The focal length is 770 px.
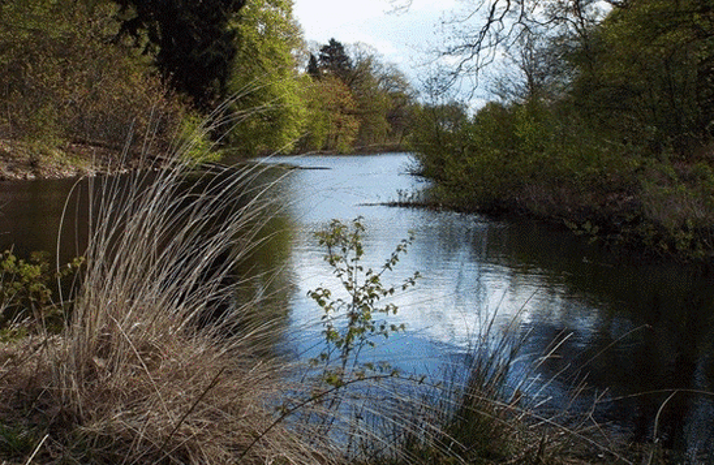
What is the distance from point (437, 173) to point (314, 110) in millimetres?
20300

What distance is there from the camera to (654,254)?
12.6m

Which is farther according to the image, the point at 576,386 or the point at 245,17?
the point at 245,17

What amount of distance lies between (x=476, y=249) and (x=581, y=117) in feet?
22.0

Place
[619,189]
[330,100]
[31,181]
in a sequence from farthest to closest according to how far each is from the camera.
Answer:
[330,100] > [31,181] > [619,189]

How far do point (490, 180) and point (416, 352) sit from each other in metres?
12.6

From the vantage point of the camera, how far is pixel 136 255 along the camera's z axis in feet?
10.4

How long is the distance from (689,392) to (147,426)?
4.92m

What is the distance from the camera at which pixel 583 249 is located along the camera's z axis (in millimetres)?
13295

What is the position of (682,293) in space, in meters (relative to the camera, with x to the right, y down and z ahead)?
(4.13, 0.78, 9.84)

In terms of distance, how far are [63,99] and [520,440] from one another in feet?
35.6

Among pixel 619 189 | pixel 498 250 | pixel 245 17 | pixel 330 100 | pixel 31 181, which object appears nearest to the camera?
pixel 498 250

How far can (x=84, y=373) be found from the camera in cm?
273

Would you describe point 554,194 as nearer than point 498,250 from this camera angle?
No

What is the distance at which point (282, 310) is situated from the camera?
615 centimetres

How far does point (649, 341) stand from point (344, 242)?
3787 mm

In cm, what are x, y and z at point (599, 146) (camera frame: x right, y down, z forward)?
(489, -173, 1556)

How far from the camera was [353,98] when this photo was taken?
57378mm

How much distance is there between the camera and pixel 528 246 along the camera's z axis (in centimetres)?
1333

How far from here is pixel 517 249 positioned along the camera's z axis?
13.0 meters

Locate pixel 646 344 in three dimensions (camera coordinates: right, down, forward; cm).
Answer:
(281, 109, 751)

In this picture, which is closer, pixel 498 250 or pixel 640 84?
pixel 498 250

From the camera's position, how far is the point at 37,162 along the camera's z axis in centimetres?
2388
